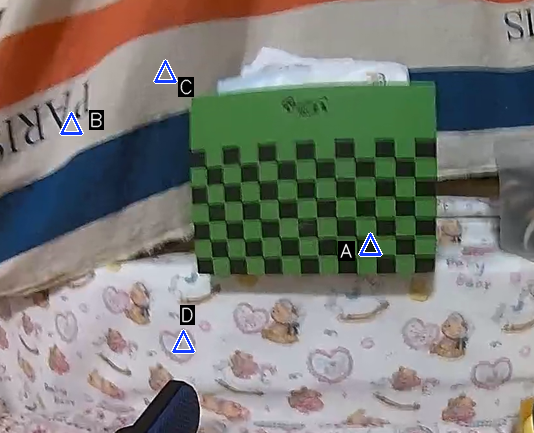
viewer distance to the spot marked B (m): 0.332
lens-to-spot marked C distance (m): 0.330
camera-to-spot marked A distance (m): 0.261
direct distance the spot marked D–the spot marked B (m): 0.222
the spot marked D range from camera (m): 0.325
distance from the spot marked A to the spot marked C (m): 0.231
